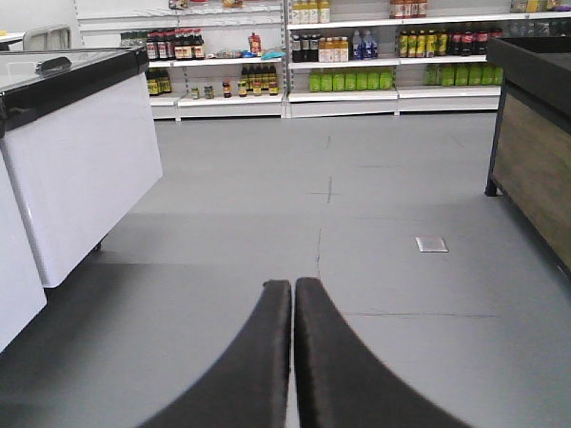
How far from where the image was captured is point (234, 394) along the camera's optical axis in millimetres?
71

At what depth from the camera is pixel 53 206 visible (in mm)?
1237

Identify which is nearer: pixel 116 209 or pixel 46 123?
pixel 46 123

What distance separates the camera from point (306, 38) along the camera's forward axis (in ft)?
12.546

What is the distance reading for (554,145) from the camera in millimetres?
1629

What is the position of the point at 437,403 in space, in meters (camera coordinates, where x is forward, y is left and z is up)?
(1.267, -0.399, -0.500)

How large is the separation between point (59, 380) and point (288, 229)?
43.21 inches

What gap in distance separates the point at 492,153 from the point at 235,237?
1.309 m

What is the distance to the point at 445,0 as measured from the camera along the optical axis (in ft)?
12.394

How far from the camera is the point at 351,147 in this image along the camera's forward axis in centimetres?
315.8

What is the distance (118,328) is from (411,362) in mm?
949

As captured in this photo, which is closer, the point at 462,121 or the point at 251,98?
the point at 462,121

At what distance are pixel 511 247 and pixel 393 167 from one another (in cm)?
100.2

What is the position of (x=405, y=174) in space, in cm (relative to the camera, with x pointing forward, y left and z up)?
(270.4, -69.2, 22.8)

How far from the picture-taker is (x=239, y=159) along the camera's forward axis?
3.081m

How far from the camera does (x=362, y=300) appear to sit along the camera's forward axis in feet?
5.504

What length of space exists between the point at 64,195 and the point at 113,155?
300 mm

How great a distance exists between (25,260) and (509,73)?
71.61 inches

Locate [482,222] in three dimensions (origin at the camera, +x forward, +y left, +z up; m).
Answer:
(2.137, -0.888, -0.036)

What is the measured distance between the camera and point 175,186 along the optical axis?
8.865 ft

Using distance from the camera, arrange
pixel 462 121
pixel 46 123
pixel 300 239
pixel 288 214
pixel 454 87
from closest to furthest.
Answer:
pixel 46 123 → pixel 300 239 → pixel 288 214 → pixel 462 121 → pixel 454 87

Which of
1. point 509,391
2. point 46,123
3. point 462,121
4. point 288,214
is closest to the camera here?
point 46,123

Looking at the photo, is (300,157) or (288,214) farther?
(300,157)
